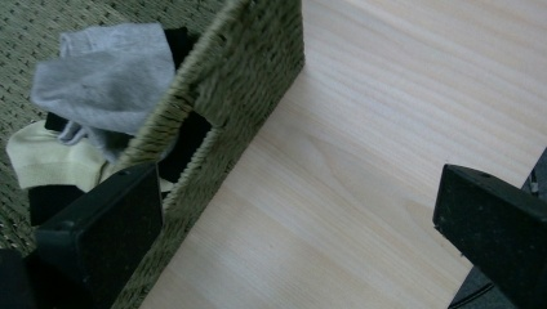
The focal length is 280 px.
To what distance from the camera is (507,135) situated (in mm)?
199

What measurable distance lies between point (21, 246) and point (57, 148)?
0.281 ft

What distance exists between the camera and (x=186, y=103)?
0.121m

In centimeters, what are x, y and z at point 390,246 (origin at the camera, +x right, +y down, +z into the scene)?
(8.5, 6.6, 20.2)

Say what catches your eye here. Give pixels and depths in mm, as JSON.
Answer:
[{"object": "grey cloth", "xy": [107, 77], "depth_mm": 163}]

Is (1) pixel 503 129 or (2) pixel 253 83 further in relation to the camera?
(1) pixel 503 129

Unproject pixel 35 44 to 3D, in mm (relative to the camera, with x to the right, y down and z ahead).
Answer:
(-234, -110, 275)

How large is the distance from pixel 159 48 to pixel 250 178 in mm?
119

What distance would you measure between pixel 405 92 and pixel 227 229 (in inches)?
6.92

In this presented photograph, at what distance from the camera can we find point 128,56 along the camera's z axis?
0.192m

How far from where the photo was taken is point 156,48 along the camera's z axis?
0.204 metres

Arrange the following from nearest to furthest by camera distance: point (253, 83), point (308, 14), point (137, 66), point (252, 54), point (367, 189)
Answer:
point (252, 54) < point (253, 83) < point (137, 66) < point (367, 189) < point (308, 14)

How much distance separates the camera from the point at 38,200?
21.6cm

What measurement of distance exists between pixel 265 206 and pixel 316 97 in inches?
3.81

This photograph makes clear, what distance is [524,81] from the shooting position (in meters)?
0.203

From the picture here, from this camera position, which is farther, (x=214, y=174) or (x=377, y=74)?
(x=377, y=74)

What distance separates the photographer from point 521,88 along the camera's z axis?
20.2 centimetres

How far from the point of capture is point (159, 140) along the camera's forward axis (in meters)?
0.120
